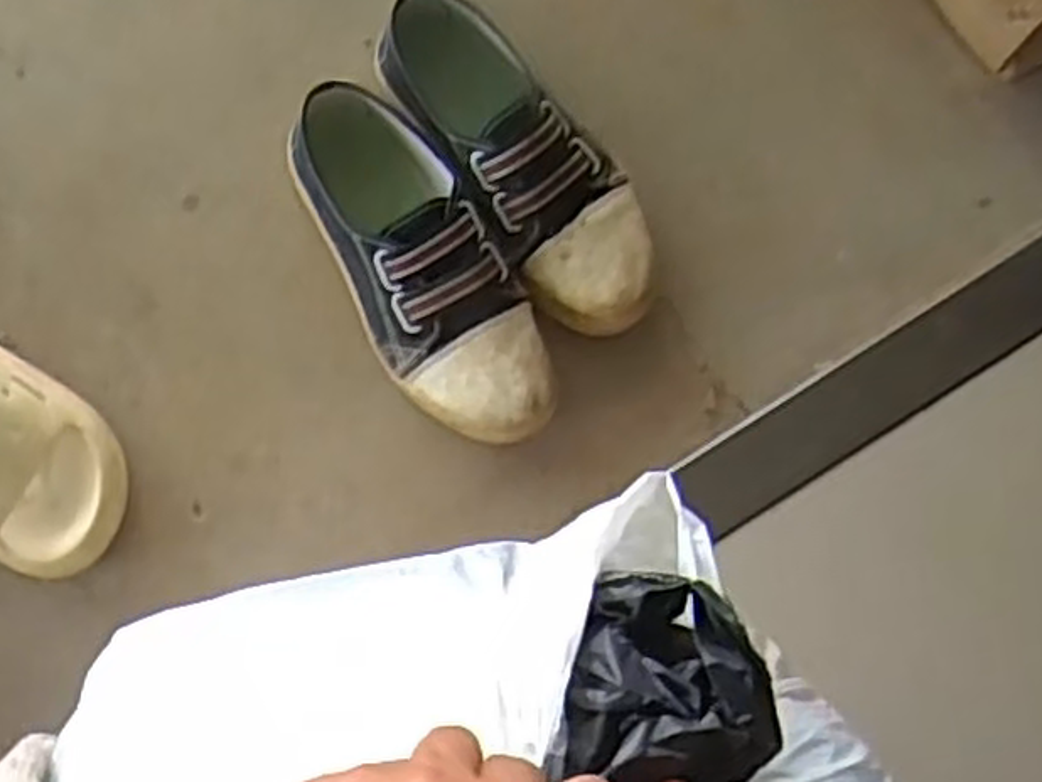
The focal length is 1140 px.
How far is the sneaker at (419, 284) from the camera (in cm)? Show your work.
Opposite edges: (317, 84), (519, 441)
Actual size across the line of sight ≈ 25.6 cm
Size in the image = sqrt((519 - 317)^2 + (441 - 84)^2) = 410 px
Distance = focal length * actual size / size in the image = 1140 * 25.6 / 410 = 71.2 cm
